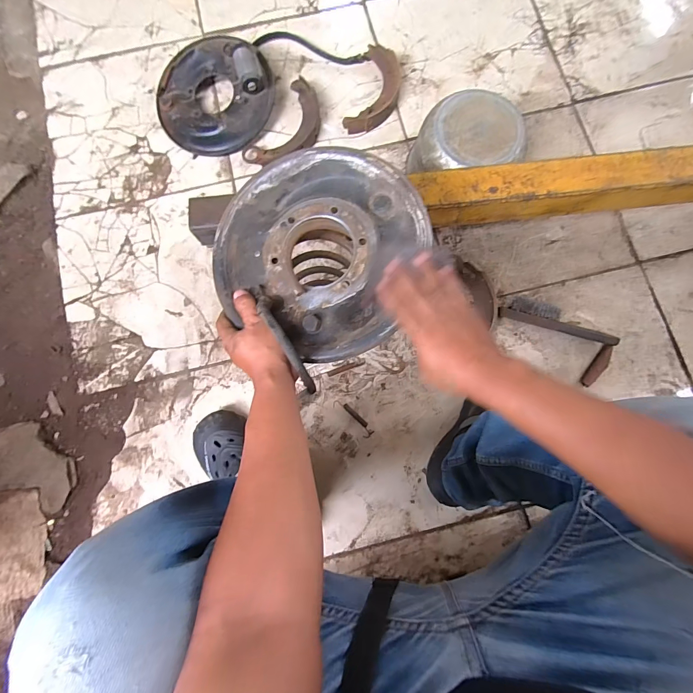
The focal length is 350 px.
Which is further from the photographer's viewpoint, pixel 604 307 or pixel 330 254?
pixel 604 307

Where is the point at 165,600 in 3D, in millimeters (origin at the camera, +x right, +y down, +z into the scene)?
(-122, 171, 235)

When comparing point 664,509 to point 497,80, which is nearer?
point 664,509

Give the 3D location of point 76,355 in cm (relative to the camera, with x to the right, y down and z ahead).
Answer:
(-55.7, 1.9, 72.1)

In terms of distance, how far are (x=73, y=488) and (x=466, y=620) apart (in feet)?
2.37

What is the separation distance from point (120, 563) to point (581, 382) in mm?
776

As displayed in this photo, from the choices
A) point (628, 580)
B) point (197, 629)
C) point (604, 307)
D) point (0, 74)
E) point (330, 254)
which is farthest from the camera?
point (0, 74)

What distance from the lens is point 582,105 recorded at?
795 millimetres

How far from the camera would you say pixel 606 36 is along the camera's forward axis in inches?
32.00

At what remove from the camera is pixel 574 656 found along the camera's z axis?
27.4cm

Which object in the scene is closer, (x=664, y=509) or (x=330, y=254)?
(x=664, y=509)

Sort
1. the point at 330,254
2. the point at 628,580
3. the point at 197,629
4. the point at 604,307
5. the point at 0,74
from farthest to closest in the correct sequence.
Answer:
the point at 0,74 > the point at 604,307 > the point at 330,254 > the point at 628,580 > the point at 197,629

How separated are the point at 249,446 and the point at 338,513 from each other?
0.41m

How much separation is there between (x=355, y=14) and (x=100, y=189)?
72.6 cm

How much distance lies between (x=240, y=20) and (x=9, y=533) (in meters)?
1.19

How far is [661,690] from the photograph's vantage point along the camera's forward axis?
0.26 meters

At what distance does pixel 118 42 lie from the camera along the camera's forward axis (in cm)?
82.5

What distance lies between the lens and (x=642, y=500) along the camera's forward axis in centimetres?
25.2

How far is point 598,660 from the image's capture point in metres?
0.27

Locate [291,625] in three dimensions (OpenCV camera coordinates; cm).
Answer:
(-3.7, 18.6, 23.3)

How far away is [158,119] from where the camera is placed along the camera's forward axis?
2.603 feet

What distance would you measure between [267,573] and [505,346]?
623 mm

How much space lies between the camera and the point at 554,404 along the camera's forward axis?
0.29 metres
